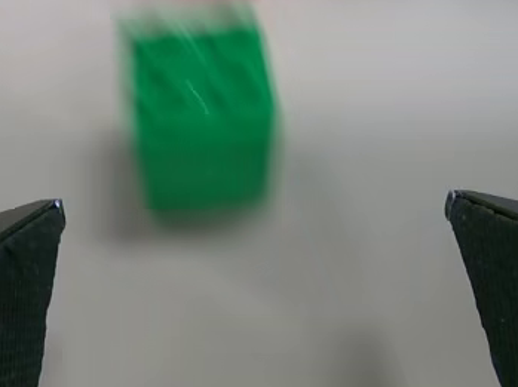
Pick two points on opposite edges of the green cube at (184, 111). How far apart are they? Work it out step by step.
True span ≈ 3.2 cm
Edge pixels: (133, 117), (274, 101)
Span in the image = √((274 − 133)² + (117 − 101)²) = 142 px
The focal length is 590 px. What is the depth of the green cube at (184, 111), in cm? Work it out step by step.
Depth = focal length × true span ÷ span in the image = 590 × 3.2 ÷ 142 = 13.3 cm
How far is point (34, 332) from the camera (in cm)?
8.4
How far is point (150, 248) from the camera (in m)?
0.143
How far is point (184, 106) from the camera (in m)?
0.130
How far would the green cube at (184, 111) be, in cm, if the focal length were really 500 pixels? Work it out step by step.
Depth = focal length × true span ÷ span in the image = 500 × 3.2 ÷ 142 = 11.3 cm
